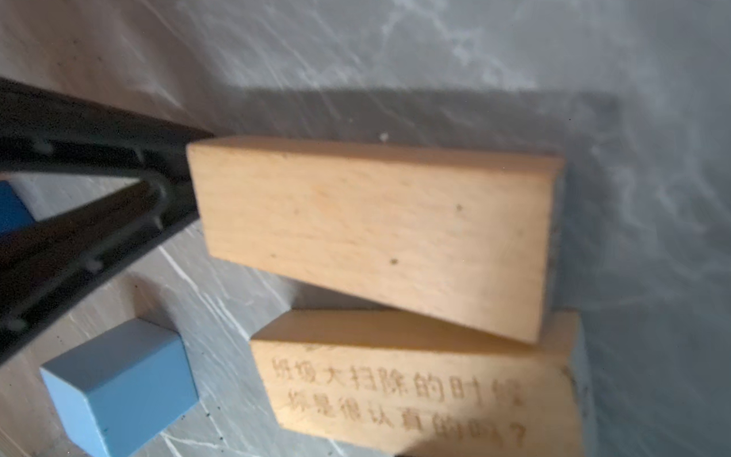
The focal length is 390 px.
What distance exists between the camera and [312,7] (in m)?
0.077

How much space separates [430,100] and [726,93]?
4.3 centimetres

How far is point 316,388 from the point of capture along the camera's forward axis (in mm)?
89

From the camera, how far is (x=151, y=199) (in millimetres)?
95

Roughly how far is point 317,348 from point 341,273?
0.020 m

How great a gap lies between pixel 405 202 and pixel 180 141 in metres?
0.057

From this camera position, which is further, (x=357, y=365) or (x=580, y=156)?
(x=357, y=365)

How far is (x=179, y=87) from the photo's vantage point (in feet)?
0.352

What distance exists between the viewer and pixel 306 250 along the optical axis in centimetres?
7.7

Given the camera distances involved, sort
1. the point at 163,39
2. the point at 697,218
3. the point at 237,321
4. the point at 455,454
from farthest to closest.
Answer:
the point at 237,321
the point at 163,39
the point at 455,454
the point at 697,218

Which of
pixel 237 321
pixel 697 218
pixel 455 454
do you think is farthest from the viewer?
pixel 237 321

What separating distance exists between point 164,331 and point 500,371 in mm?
134

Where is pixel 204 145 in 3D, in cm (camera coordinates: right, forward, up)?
(-3.2, 8.6, 1.6)

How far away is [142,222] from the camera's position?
0.094 metres

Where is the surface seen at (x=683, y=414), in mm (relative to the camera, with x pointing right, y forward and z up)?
(54, 59, -30)

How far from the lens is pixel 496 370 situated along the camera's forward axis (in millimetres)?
60

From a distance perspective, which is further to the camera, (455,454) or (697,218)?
(455,454)

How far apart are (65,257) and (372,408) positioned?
70mm

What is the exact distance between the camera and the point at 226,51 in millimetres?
94

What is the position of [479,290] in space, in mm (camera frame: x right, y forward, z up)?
(18, 58, -9)

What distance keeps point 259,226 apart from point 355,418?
4.3 centimetres

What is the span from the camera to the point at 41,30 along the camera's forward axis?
137mm

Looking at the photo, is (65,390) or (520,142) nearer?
(520,142)
